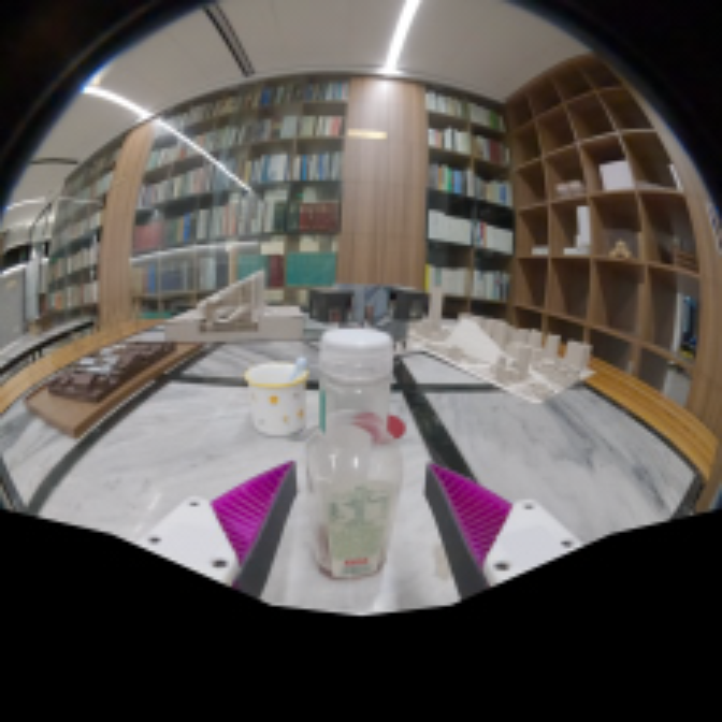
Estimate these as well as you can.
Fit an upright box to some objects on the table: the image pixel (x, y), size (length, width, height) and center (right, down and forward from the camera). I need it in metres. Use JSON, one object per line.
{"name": "clear plastic bottle", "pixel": [356, 465], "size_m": [0.060, 0.030, 0.158], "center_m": [-0.006, 0.112, 0.176]}

